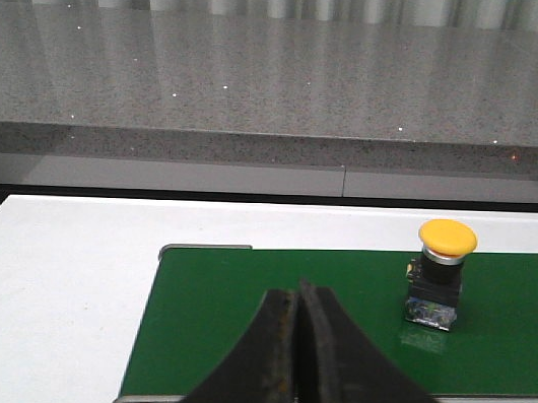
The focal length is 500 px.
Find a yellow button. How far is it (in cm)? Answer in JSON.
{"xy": [447, 237], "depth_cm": 33.8}
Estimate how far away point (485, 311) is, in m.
0.386
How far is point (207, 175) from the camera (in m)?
0.613
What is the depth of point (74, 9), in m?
1.082
